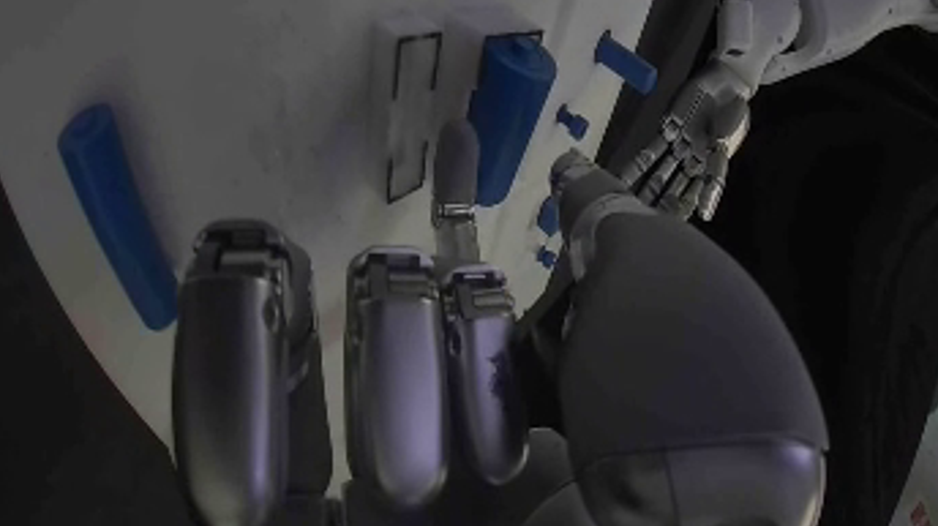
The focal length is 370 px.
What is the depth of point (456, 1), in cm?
13.0
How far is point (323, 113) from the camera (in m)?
0.11
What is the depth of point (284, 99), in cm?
9.3
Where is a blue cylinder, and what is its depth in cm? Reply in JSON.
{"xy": [516, 77], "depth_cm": 13.3}
